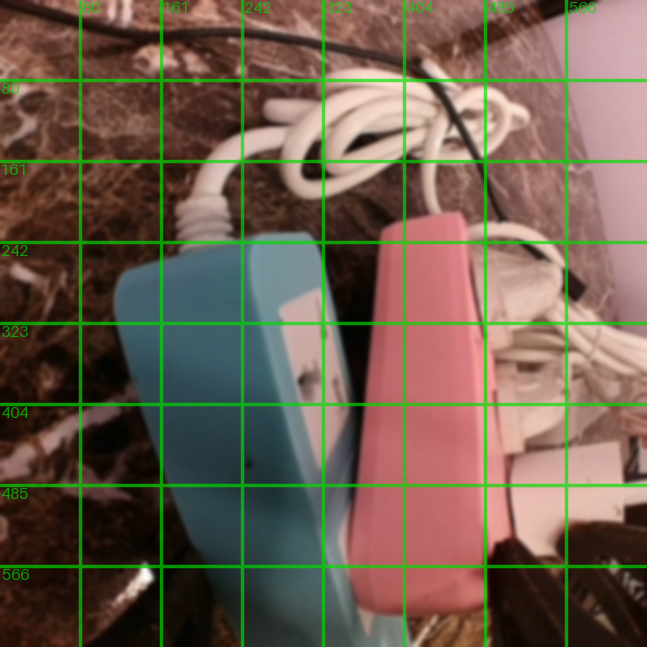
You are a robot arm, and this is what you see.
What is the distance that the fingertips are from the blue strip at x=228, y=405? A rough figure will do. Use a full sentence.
Distance from the claw tips to the blue strip at x=228, y=405 is estimated at 5 centimeters.
